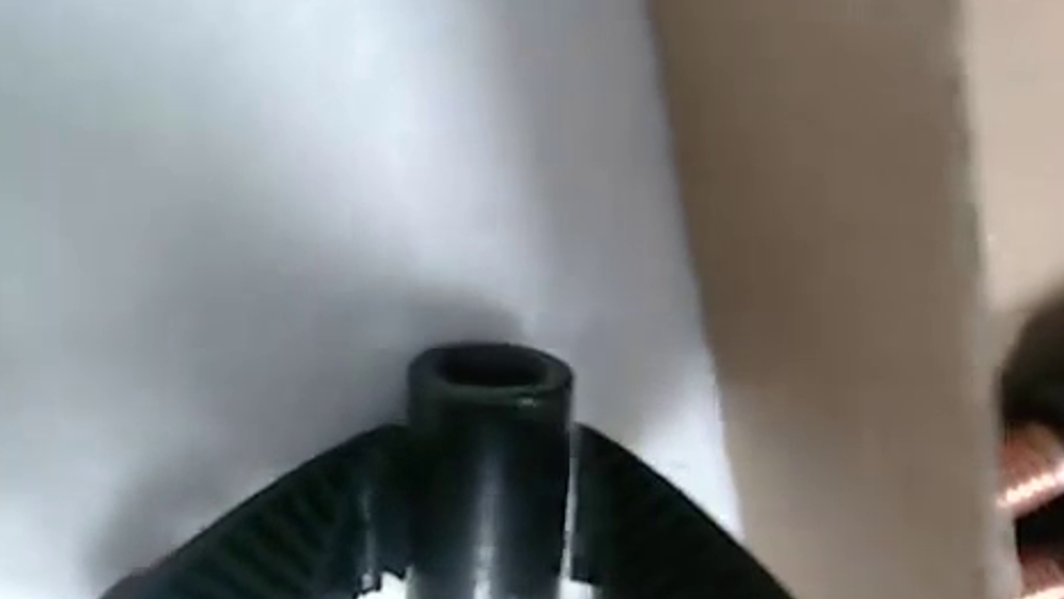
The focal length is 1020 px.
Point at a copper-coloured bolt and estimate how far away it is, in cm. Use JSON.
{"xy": [1040, 470], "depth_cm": 14.8}
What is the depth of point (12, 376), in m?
0.116
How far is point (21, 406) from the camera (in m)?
0.117
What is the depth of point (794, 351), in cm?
11.9
